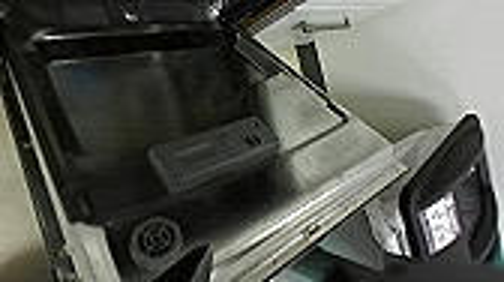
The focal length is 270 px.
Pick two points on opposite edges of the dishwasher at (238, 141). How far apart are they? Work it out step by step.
True size ≈ 64.8 cm
Edges: (16, 141), (385, 141)
Size in the image = 385 − 16 = 369 px
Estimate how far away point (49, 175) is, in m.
0.345
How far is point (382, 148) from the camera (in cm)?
55.5
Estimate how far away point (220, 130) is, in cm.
47.0
